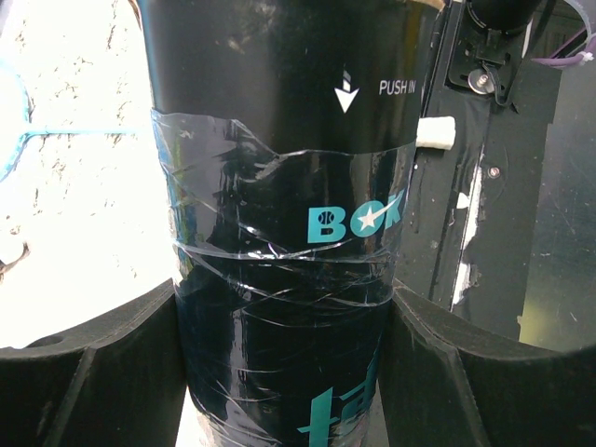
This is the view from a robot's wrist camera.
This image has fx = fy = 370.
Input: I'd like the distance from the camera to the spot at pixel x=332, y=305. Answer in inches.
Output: 3.2 in
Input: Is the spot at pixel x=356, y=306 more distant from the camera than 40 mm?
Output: yep
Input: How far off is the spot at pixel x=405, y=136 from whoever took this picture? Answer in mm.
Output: 75 mm
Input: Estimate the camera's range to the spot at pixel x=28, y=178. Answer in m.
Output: 0.344 m
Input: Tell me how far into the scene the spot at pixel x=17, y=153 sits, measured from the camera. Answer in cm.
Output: 34.9 cm
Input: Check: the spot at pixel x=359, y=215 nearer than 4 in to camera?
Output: yep
